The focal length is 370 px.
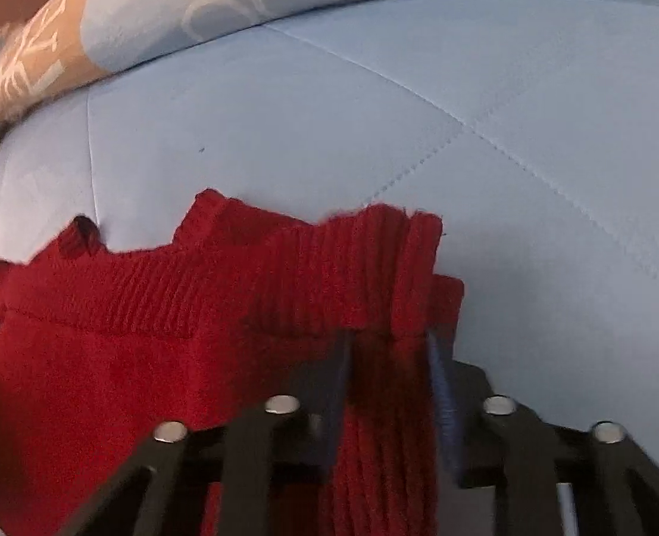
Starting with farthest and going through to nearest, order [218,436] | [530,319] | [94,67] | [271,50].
[94,67] > [271,50] > [530,319] > [218,436]

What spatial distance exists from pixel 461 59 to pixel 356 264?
18.8 centimetres

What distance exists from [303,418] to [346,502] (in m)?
0.051

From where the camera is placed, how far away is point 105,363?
0.534ft

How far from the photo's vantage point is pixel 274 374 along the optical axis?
0.133 metres

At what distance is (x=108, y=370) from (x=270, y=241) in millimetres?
111

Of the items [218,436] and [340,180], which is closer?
[218,436]

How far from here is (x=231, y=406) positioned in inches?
4.99

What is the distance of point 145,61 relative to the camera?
16.35 inches

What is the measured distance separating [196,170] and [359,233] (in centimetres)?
16.4

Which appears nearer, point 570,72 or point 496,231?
point 496,231

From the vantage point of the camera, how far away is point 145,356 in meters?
0.158

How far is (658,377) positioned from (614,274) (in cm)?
5.4

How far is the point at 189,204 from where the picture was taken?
0.235 m

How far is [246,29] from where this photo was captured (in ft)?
1.153

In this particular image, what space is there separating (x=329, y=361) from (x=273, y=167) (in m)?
0.157

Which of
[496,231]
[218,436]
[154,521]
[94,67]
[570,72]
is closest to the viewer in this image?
[154,521]

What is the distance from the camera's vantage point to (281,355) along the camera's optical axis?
13.7cm

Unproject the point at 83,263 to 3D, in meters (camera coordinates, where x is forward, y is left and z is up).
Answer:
(0.218, 0.176, 0.000)

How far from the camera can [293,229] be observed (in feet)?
0.517

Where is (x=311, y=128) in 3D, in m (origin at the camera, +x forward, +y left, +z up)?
(0.230, 0.014, 0.091)

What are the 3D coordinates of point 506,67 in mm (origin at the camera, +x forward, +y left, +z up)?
(206, -119, 139)

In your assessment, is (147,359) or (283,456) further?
(147,359)
